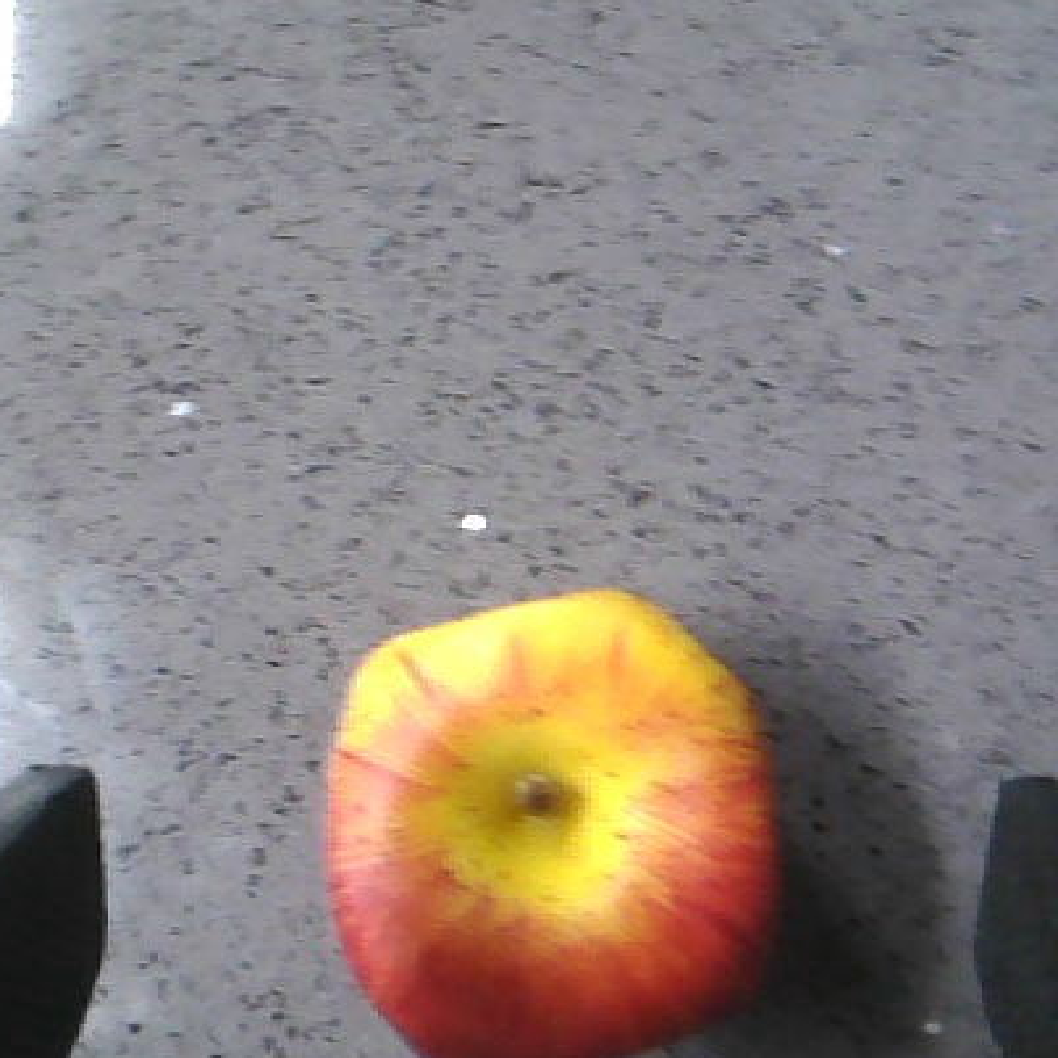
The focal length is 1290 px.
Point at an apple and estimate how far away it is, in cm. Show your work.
Location: (552, 825)
Opposite edges: (331, 888), (770, 784)
Apparent span = √((770 − 331)² + (888 − 784)²) = 451 px
Physical span ≈ 5.9 cm
Distance from the camera = focal length × physical span ÷ apparent span = 1290 × 5.9 ÷ 451 = 16.9 cm
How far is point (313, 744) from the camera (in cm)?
23.8
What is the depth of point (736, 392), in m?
0.25
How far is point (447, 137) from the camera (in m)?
0.27
